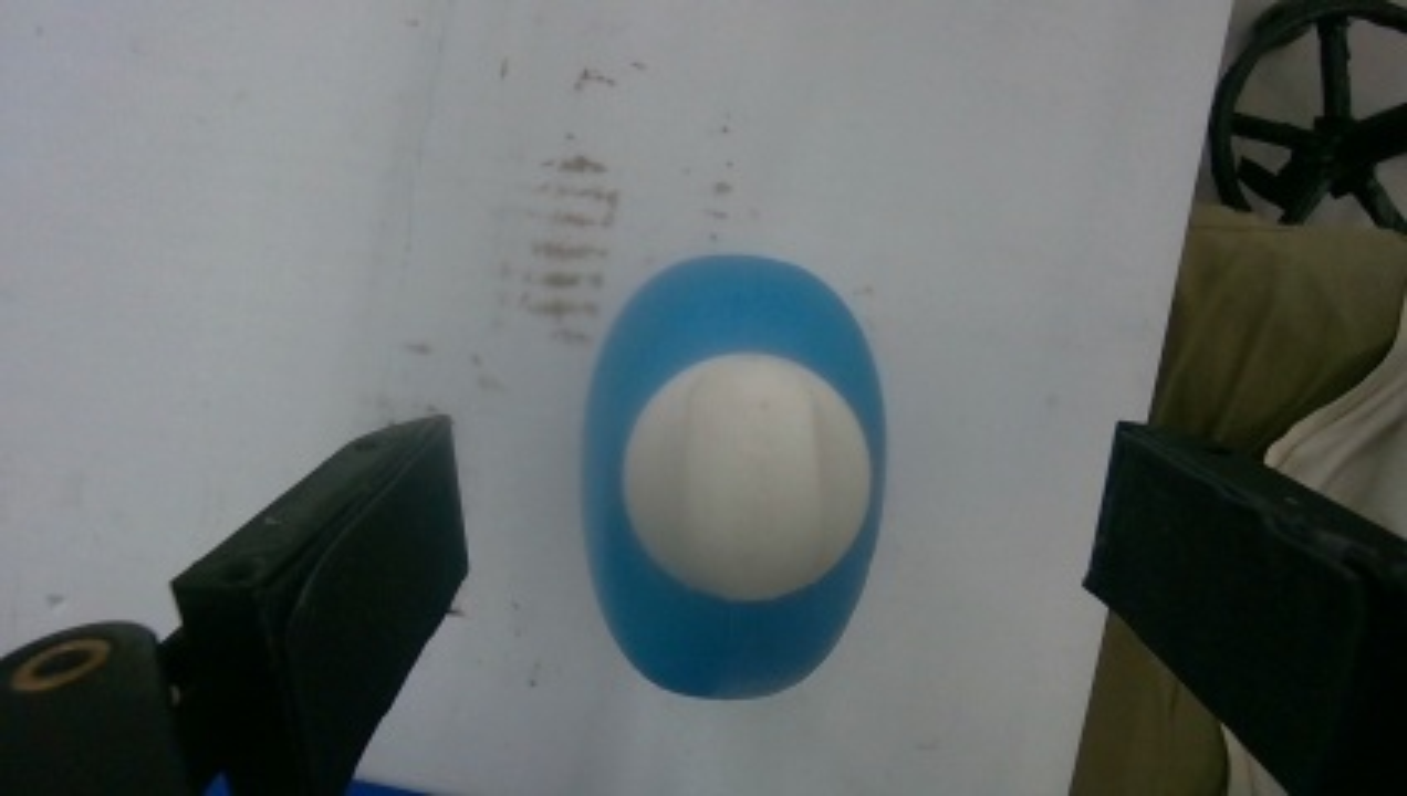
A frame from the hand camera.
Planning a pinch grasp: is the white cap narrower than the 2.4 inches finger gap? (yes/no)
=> yes
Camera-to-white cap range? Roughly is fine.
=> 3 inches
